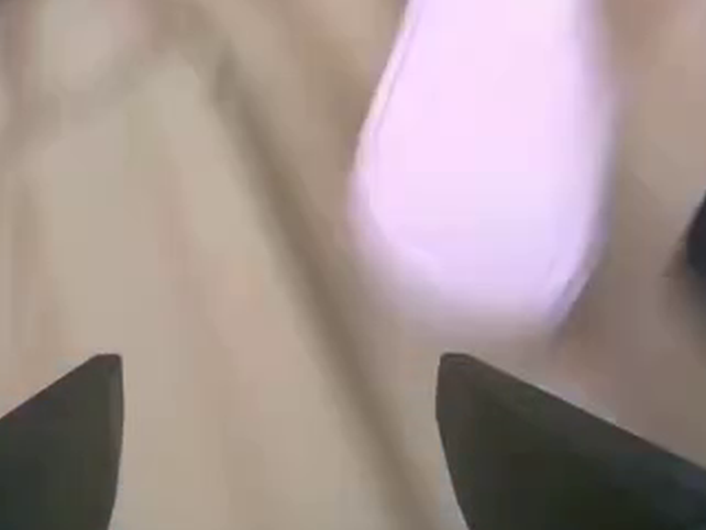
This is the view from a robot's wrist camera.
Weighing point [366, 324] against point [245, 513] for camera distance, the nearer is point [245, 513].
In the real scene, point [181, 108] and point [702, 71] are separated by 25.9 cm, point to point.
A string stretched from point [652, 108] to point [245, 513] would measure 26.7 cm.
As for point [676, 146] and point [616, 489], the farther away is point [676, 146].
